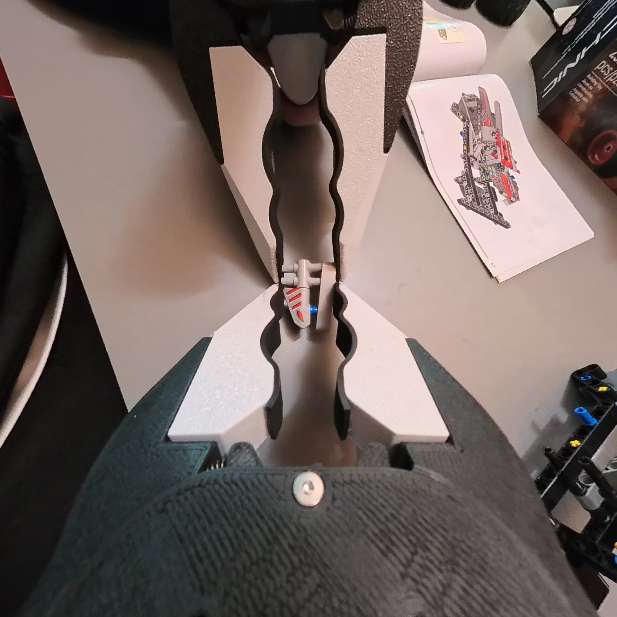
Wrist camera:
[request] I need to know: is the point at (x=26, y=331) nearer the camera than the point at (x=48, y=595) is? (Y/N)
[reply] N
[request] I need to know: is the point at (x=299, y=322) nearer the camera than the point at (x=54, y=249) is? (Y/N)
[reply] Y
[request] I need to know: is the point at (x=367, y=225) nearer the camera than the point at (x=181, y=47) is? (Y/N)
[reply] N
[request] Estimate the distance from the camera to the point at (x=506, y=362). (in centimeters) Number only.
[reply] 17.4
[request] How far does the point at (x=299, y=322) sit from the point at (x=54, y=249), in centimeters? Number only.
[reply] 18.5
